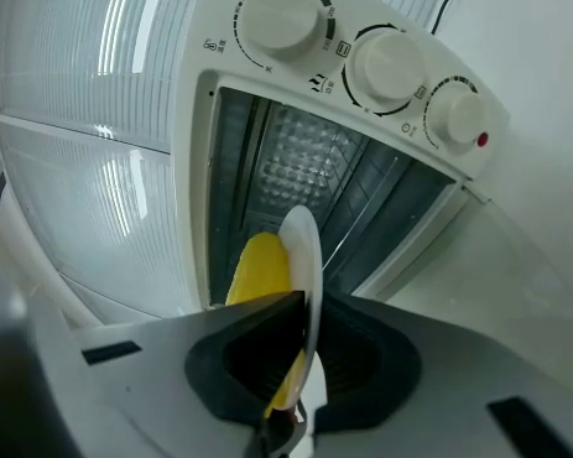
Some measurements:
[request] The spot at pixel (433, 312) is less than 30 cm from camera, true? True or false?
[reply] true
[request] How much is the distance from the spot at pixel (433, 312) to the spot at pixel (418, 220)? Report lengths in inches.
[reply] 4.1 in
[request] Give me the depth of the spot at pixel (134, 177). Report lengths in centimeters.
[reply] 42.5 cm
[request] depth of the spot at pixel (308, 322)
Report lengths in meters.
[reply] 0.106 m
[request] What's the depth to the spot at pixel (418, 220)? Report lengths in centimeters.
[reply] 17.8 cm
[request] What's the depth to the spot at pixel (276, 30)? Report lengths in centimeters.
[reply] 5.4 cm
